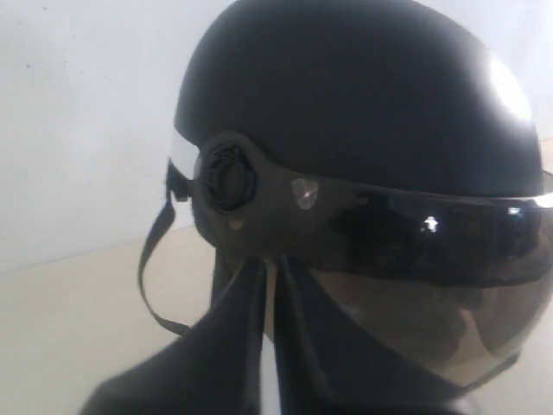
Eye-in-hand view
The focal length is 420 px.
Point (171,73) lies at roughly 62.4cm from the camera.
In terms of distance to the camera, between point (101,365) and point (175,293) the larger belongs to point (175,293).
Point (175,293) and point (143,296) are 4.3cm apart.
The distance between the lens and point (120,143) is 62.3cm.
The straight-line distance between point (101,365) and point (171,73) is 39.5cm.
Measured from the camera, point (143,296) is 58.7cm away.
From the look of it, point (89,299) is 57.5cm from the camera.
Point (110,319) appears at a camera distance of 54.5cm.
